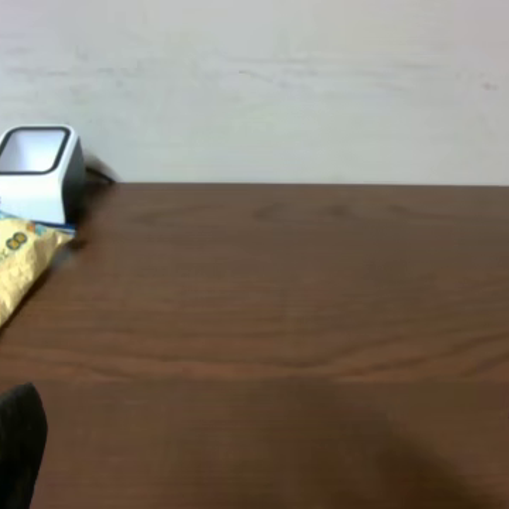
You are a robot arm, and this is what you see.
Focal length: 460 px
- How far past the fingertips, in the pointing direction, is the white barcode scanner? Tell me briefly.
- 36.0 centimetres.
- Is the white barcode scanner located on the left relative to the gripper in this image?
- Yep
